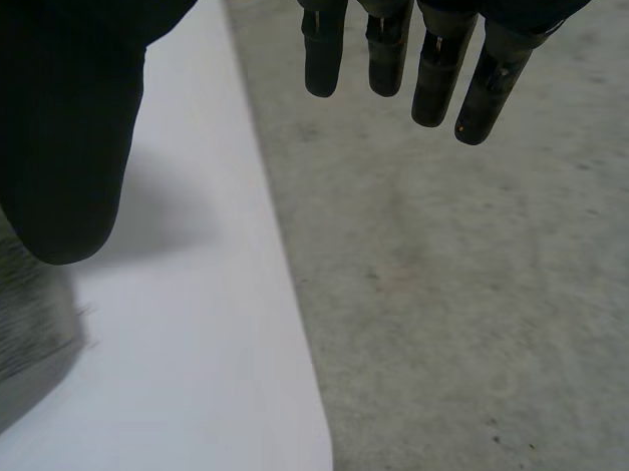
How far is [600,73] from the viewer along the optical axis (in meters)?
0.46

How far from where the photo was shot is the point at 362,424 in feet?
1.77

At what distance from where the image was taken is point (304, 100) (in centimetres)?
51.3

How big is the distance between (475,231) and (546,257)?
8.9 centimetres

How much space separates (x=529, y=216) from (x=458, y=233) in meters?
0.08

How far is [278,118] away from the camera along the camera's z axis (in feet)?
1.71

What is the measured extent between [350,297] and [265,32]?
0.37 meters

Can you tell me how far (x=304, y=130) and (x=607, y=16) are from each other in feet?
1.22

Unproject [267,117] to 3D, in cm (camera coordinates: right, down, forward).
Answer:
(-6.3, -15.7, 52.4)

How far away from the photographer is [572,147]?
46.9cm

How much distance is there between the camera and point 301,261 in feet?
1.75

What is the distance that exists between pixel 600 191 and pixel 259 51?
45.7 centimetres

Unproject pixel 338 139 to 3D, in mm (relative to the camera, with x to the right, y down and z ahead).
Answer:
(31, -123, 509)

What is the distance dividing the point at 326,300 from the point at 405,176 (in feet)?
0.63

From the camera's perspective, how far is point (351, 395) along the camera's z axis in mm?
538

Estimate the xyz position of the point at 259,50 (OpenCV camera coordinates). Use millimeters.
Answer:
(-73, -245, 518)

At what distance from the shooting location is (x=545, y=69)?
466 millimetres

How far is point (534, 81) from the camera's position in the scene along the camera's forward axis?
1.538 feet
